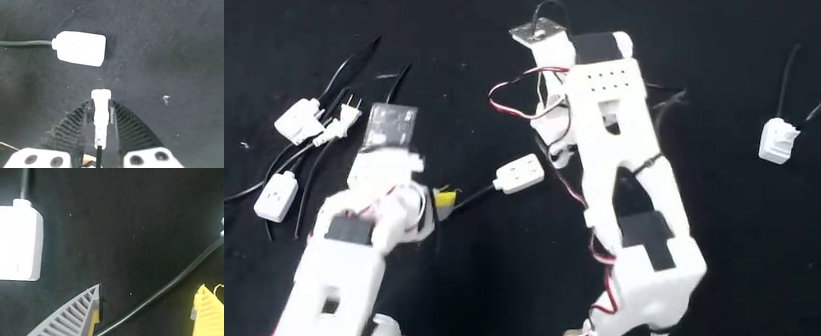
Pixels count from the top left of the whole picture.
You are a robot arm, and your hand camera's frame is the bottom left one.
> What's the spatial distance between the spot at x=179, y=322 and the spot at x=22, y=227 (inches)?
approximately 5.1 in
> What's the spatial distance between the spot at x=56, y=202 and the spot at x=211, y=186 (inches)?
approximately 4.9 in
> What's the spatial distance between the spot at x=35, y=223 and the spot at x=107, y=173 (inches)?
approximately 2.8 in
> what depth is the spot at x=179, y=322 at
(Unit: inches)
approximately 6.7 in
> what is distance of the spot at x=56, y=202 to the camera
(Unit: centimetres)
approximately 18.5 cm
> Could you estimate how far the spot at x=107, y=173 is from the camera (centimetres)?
approximately 18.8 cm
